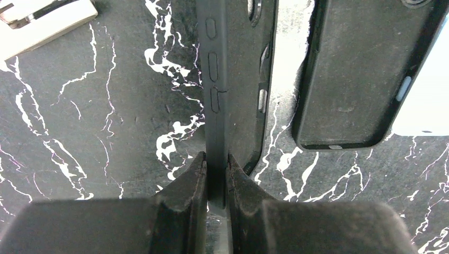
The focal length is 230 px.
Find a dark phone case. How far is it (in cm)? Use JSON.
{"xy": [373, 35], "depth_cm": 14.9}
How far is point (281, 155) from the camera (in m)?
0.203
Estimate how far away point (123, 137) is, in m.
0.183
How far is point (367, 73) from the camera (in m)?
0.162
